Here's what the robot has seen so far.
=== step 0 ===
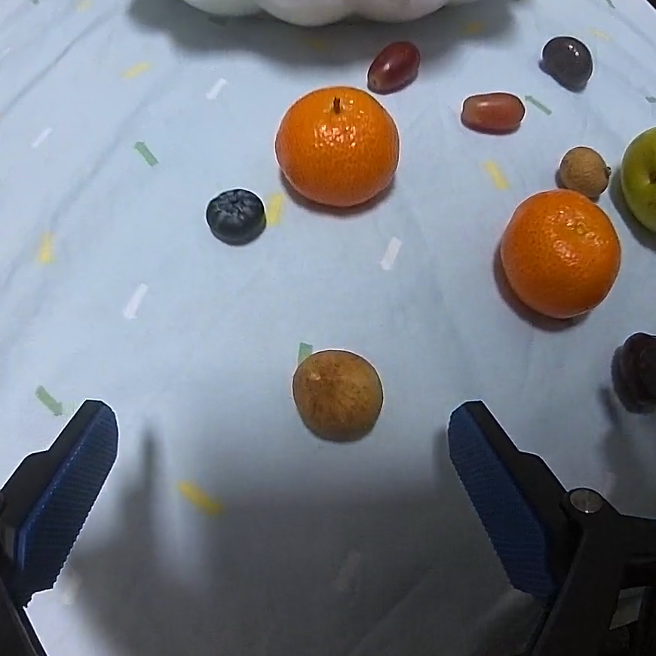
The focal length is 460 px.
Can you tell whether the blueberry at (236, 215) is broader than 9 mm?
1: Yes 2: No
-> 1
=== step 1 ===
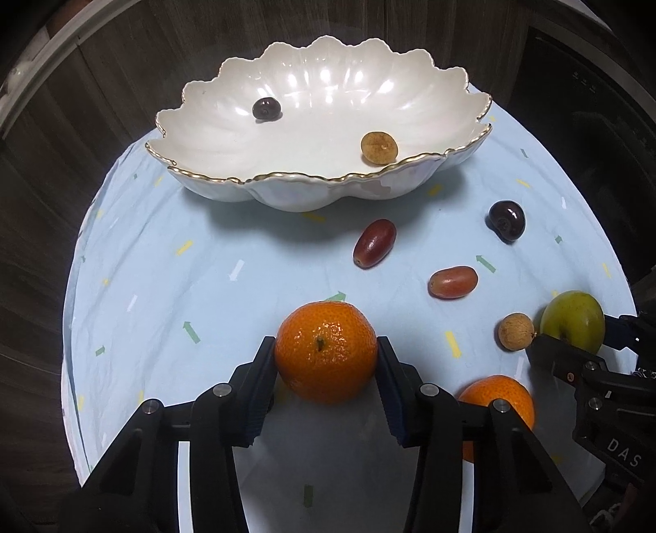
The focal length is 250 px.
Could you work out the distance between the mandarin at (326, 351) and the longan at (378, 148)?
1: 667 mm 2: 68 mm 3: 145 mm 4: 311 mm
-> 3
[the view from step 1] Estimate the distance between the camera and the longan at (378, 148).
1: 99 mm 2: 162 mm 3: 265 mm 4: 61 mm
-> 2
